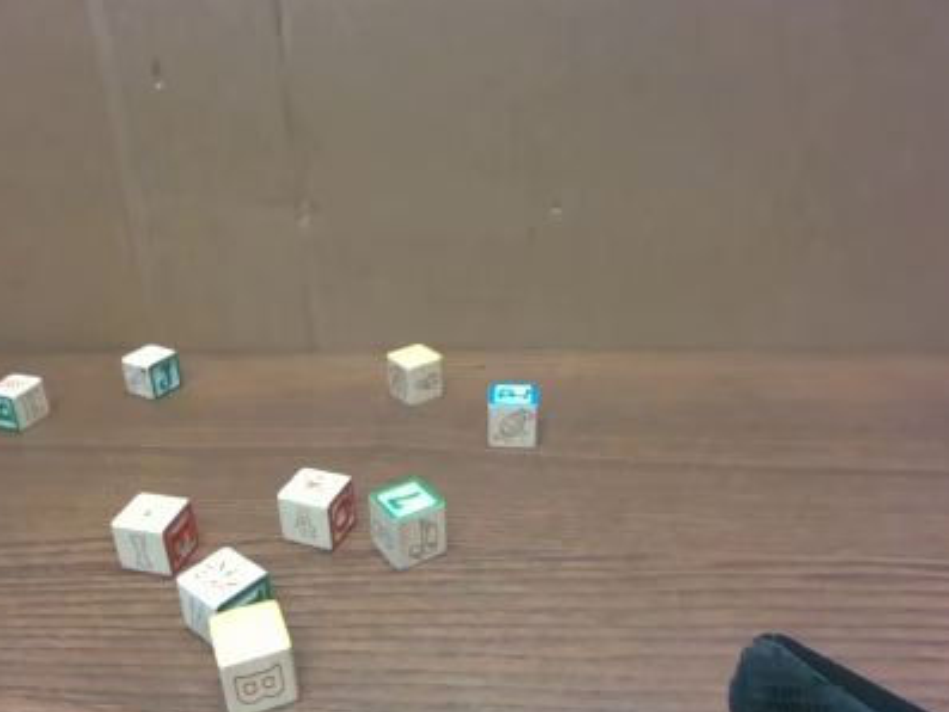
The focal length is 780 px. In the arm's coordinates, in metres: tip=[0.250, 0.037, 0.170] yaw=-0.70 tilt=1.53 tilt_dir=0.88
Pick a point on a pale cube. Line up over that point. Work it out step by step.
Pale cube: pixel (252, 639)
Where the gripper would land: below the image
Gap right in the image ≈ -0.058 m
Gap up in the image ≈ 0.165 m
Image right, in the arm's axes = (cos(yaw), sin(yaw)) = (cos(-0.70), sin(-0.70)) = (0.765, -0.644)
Image up, in the arm's axes = (-sin(yaw), cos(yaw)) = (0.644, 0.765)
Move = gap right × image right + gap up × image up = -0.058 × (0.765, -0.644) + 0.165 × (0.644, 0.765) = (0.062, 0.164) m
New position = tip + move = (0.250, 0.037) + (0.062, 0.164) = (0.312, 0.201) m
Length of the move = √(0.062² + 0.164²) = 0.175 m
Lined up to begin with (within 0.02 m)? 0.175 ≥ 0.02, so no
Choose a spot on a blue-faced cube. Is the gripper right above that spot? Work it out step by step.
Blue-faced cube: pixel (510, 397)
Where the gripper would land: below the image
Gap right in the image ≈ 0.076 m
Gap up in the image ≈ 0.360 m
Image right, in the arm's axes = (cos(yaw), sin(yaw)) = (cos(-0.70), sin(-0.70)) = (0.765, -0.644)
Image up, in the arm's axes = (-sin(yaw), cos(yaw)) = (0.644, 0.765)
Move = gap right × image right + gap up × image up = 0.076 × (0.765, -0.644) + 0.360 × (0.644, 0.765) = (0.290, 0.226) m
New position = tip + move = (0.250, 0.037) + (0.290, 0.226) = (0.540, 0.263) m
Length of the move = √(0.290² + 0.226²) = 0.368 m
Lined up (within 0.02 m)? 0.368 ≥ 0.02, so no
